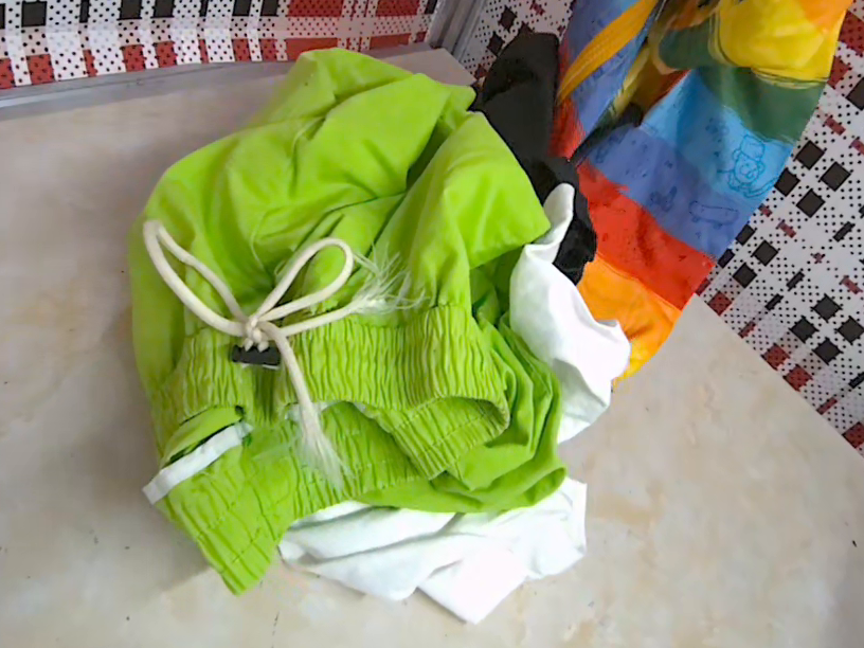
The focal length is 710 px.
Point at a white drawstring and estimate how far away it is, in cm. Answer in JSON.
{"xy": [258, 329], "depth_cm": 36.3}
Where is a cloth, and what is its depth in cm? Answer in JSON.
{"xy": [463, 558], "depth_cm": 44.1}
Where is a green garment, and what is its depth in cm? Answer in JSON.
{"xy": [364, 161], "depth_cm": 43.9}
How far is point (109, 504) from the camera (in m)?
0.388
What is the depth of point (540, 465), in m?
0.414
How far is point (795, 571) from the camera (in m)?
0.566
